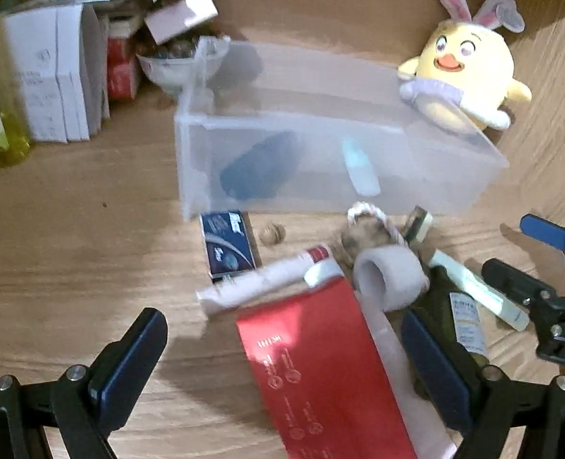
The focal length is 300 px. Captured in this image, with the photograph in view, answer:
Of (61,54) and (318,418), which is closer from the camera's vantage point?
(318,418)

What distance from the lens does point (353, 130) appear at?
0.156 m

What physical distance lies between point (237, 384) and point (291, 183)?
4.83 inches

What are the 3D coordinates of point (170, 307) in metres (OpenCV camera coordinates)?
(-0.062, 0.043, 0.152)

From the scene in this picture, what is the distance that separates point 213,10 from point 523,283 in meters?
0.356

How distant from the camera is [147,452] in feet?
0.325

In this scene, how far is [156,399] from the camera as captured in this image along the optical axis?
0.387 ft

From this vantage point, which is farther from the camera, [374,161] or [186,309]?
[374,161]

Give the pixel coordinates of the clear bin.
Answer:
(332,167)

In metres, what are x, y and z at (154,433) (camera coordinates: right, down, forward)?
(-0.061, 0.098, 0.106)

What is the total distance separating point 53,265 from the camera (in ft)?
0.486

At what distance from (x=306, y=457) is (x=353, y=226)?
146 millimetres

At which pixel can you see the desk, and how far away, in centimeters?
(45, 255), 15.0 centimeters

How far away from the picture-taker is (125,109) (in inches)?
10.54

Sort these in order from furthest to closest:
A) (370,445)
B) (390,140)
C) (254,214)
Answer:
(254,214) → (390,140) → (370,445)

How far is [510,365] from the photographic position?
15.5 cm

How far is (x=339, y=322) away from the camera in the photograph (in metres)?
0.122

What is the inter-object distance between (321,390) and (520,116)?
47.3cm

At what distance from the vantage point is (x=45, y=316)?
127mm

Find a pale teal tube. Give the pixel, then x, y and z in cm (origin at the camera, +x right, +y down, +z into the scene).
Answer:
(361, 166), at (5.1, -4.1, 18.2)
